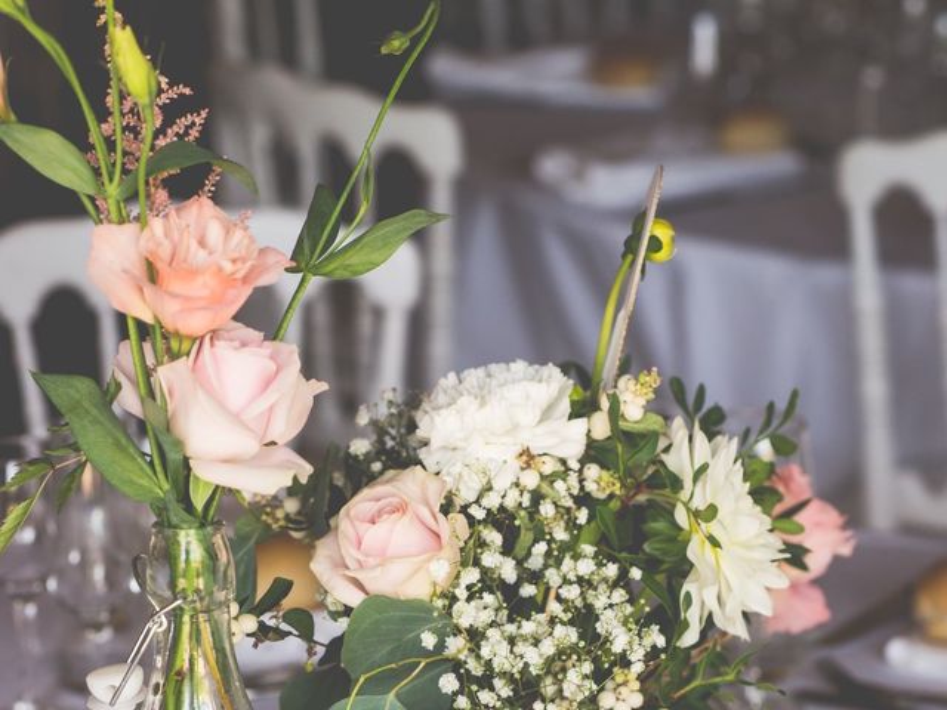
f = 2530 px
Question: Say the depth of the pink rose @ (x=234, y=407). In mm, please. Return JSON.
Answer: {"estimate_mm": 968}

Question: How far is point (x=193, y=336) from me, looking through this camera in mm? Return JSON.
Answer: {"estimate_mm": 970}

Question: I need to know: is point (x=755, y=549) nearer the camera than point (x=111, y=574) is? Return JSON.
Answer: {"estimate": true}

Question: How far into the scene is point (x=534, y=425), counting from the camera in mm? Return JSON.
Answer: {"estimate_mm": 1035}

Question: Estimate the real-world distance between point (x=755, y=549) and the pink rose @ (x=234, y=407). In mm, please. Return JSON.
Answer: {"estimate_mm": 231}

